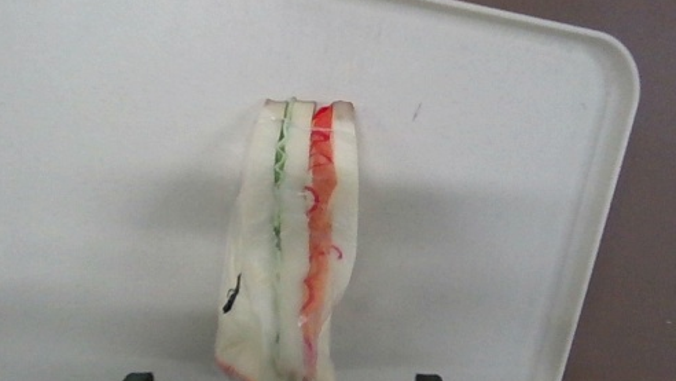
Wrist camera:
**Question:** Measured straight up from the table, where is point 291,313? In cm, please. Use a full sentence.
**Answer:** Relative to the table, the height of point 291,313 is 6.0 cm.

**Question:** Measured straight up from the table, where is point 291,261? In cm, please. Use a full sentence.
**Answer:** Relative to the table, the height of point 291,261 is 5.4 cm.

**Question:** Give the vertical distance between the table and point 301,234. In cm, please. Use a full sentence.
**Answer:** Relative to the table, the height of point 301,234 is 5.2 cm.

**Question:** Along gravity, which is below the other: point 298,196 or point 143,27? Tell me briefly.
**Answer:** The one that's lower is point 143,27.

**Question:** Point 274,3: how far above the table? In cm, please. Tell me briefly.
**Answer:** Point 274,3 is 0.0 cm above the table.

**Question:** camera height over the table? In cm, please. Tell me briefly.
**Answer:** The camera is 27.3 cm above the table.

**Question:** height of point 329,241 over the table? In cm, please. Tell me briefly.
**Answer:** Measured up from the table, point 329,241 is at 5.0 cm.

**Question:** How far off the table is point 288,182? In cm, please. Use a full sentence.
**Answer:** Relative to the table, the height of point 288,182 is 4.6 cm.

